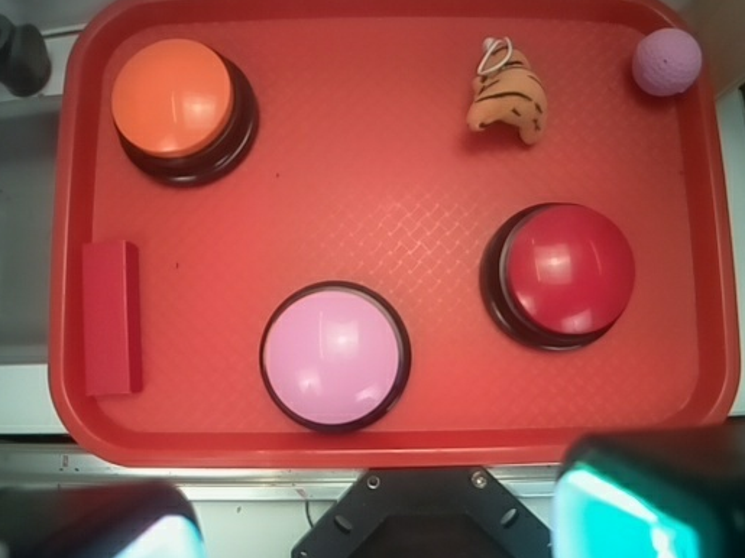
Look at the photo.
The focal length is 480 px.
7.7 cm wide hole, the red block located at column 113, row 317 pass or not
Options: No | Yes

Yes

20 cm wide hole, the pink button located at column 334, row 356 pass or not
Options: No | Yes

Yes

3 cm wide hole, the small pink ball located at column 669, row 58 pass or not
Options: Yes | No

No

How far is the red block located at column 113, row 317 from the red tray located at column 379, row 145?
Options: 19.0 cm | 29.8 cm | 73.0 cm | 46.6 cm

19.0 cm

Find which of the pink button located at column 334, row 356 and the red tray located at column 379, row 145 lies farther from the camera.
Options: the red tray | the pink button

the red tray

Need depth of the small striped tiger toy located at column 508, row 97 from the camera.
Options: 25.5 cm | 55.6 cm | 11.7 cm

25.5 cm

